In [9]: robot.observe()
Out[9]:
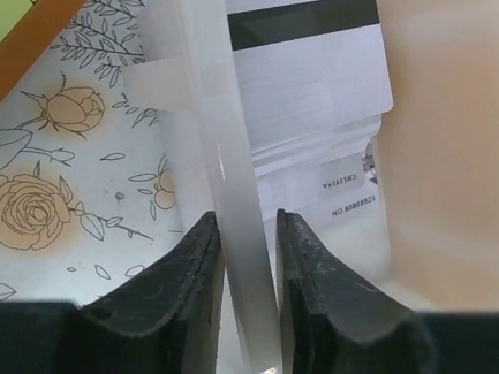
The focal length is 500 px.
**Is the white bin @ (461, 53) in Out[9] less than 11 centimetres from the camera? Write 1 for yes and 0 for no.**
0

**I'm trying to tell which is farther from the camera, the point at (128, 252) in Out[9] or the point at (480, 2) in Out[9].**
The point at (128, 252) in Out[9]

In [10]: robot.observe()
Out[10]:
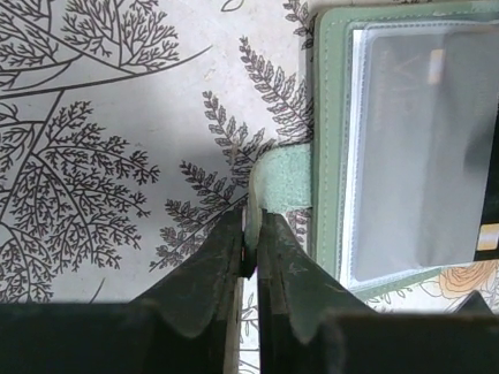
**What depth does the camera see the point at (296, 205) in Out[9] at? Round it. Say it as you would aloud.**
Twenty-two centimetres

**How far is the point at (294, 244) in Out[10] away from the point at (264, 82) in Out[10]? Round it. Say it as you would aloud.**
Five centimetres

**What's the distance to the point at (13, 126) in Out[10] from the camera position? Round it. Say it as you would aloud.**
Twelve centimetres

